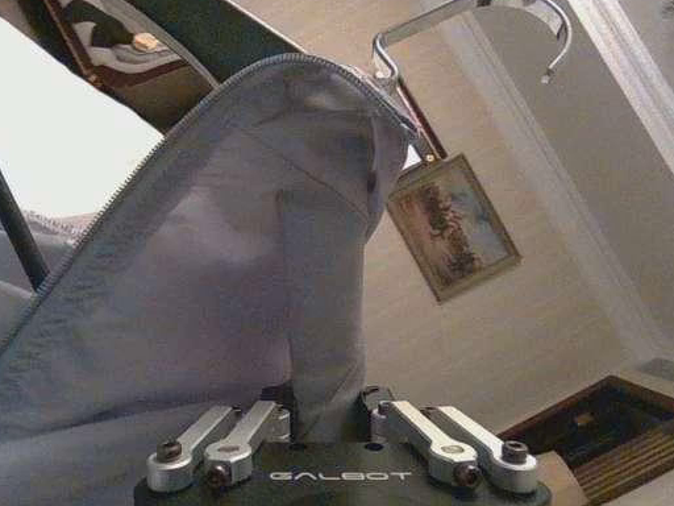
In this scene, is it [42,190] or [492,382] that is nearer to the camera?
[42,190]

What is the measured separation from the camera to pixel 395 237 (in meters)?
3.59

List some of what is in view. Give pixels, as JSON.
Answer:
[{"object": "hook", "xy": [483, 0]}]

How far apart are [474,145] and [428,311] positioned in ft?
3.83

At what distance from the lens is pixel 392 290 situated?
3.58 m

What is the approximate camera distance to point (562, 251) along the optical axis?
3.58 m

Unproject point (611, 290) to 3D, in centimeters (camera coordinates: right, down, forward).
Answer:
(182.8, 25.5, 356.7)

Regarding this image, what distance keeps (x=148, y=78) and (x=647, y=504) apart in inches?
125.80

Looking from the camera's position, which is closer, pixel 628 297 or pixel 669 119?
pixel 669 119

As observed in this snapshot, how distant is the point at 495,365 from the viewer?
355.4cm

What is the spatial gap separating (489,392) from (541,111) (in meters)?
1.87

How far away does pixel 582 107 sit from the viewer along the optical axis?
300.5 centimetres

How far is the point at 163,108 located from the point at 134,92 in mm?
308

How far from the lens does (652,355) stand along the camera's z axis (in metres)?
3.50

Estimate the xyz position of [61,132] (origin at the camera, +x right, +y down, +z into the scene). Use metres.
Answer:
(-0.468, -0.205, 0.849)

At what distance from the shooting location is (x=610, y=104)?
2775 mm

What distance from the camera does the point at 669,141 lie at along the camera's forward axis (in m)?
2.57

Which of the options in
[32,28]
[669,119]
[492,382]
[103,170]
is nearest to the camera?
[103,170]
